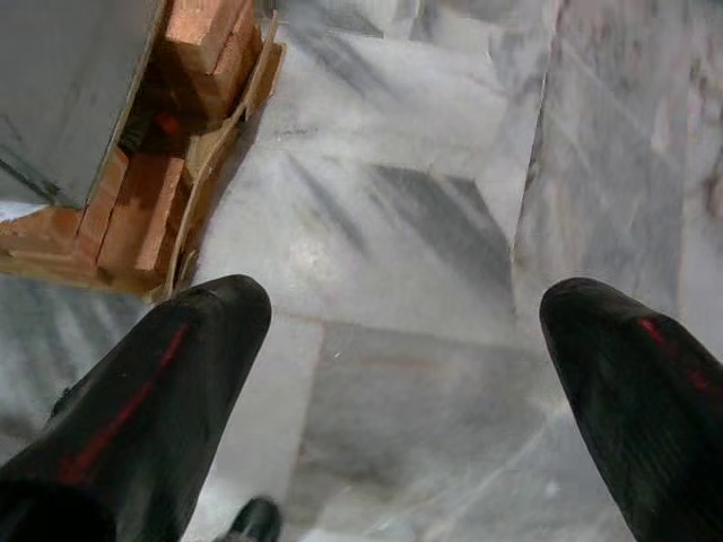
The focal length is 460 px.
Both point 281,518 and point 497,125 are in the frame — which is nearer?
point 281,518

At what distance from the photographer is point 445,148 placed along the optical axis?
0.881m

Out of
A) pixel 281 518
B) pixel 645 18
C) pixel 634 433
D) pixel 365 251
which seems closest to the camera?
pixel 634 433

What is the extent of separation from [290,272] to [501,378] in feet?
1.260

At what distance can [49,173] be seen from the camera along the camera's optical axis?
498 mm

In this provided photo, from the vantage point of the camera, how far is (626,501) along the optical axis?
74 mm

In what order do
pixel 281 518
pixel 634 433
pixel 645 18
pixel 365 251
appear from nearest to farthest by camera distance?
pixel 634 433 → pixel 281 518 → pixel 365 251 → pixel 645 18

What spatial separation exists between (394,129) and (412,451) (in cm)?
57.6

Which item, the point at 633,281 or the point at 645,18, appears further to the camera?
the point at 645,18

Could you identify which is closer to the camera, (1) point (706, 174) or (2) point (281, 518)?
(2) point (281, 518)

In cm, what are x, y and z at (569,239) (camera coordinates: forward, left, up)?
(83.2, -37.4, 5.0)

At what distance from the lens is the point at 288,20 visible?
0.970 metres

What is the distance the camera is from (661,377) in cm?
6.6

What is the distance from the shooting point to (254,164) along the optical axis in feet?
2.778

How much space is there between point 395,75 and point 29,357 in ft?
2.683

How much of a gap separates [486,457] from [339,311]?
12.54 inches

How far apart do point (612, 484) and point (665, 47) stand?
3.985 feet

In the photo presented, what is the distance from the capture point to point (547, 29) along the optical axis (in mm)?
996

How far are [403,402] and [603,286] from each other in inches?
25.92

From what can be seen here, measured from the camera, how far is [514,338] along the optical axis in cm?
76.4

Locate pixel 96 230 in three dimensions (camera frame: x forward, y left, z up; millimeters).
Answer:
(691, 400, 56)

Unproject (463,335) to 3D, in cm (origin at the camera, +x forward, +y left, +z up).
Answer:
(75.9, -16.6, -11.2)

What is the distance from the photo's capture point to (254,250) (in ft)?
2.590
